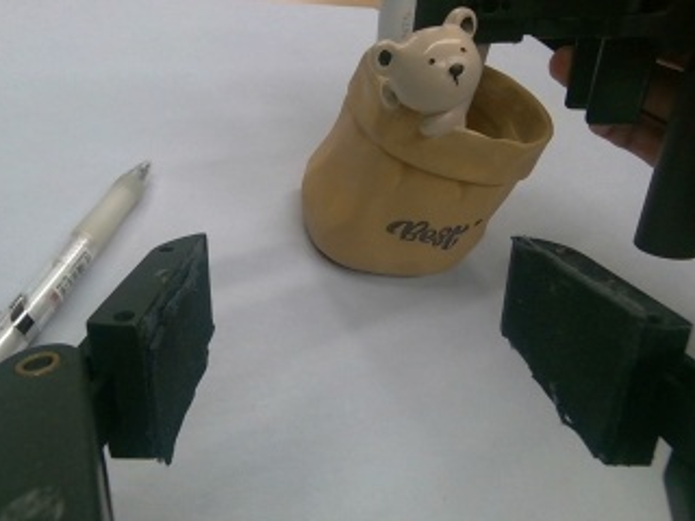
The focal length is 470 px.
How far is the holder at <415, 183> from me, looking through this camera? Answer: ~17.3 cm
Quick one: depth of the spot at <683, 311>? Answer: ~27.4 cm
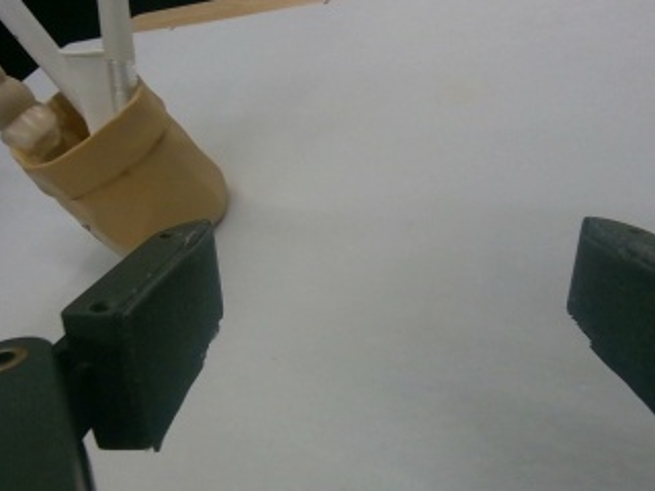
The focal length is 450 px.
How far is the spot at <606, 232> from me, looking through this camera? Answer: ~8.3 cm
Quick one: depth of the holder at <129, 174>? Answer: ~20.3 cm
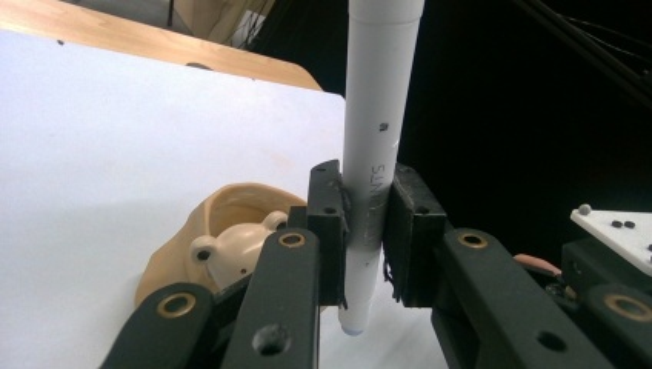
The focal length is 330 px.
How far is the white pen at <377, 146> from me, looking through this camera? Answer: ~8.3 cm
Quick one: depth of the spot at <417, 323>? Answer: ~29.9 cm
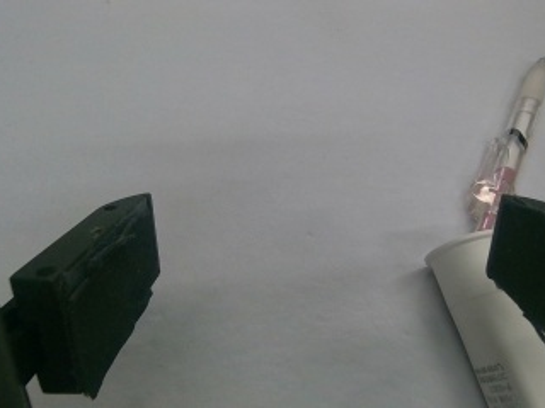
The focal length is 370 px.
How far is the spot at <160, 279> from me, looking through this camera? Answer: ~11.9 cm
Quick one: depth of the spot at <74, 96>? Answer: ~15.9 cm
